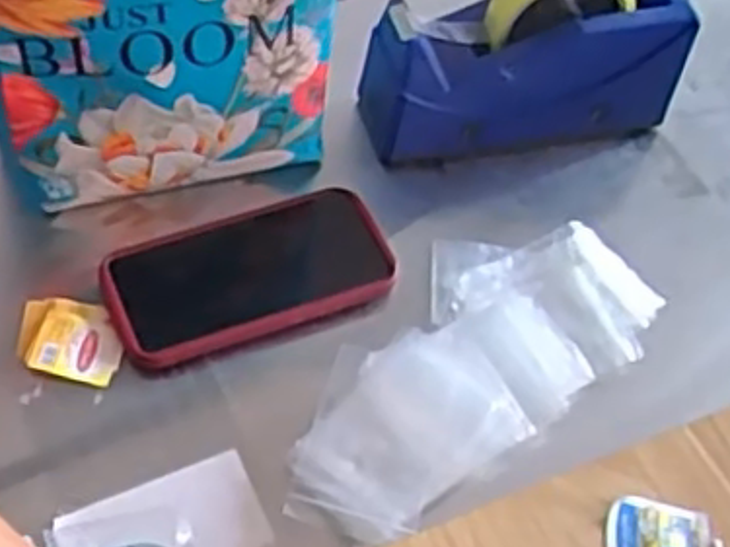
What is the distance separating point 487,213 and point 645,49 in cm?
14.7

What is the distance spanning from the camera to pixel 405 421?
62.4 cm

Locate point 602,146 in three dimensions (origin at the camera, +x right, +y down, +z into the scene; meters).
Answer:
(0.164, -0.088, 0.807)

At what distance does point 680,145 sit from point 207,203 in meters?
0.332

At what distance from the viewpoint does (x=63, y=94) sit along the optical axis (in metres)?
0.646

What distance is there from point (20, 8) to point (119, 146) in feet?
0.370

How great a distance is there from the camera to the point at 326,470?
61.6 centimetres

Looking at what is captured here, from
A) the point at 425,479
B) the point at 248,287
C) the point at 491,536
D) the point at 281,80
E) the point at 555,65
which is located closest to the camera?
the point at 491,536

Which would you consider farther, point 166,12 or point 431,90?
point 431,90

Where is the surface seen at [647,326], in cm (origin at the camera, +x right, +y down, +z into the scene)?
(17.2, 3.2, 71.5)

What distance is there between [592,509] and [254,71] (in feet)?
1.011

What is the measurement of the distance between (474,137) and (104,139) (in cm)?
25.2

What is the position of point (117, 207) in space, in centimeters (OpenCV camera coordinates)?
(-15.9, -4.2, 72.7)

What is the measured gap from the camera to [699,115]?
837mm

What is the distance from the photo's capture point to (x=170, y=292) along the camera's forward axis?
841 mm

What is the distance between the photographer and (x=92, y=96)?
64.8 centimetres

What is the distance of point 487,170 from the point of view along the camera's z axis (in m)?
0.791

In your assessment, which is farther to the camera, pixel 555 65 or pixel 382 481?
pixel 555 65

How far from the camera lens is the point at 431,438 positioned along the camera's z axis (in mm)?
618

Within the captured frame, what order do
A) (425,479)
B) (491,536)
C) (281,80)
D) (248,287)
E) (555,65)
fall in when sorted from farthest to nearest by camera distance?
(248,287) → (555,65) → (281,80) → (425,479) → (491,536)

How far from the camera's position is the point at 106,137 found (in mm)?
674

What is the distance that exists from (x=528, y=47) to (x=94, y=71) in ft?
0.919

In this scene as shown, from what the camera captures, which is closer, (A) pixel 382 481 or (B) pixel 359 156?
(A) pixel 382 481
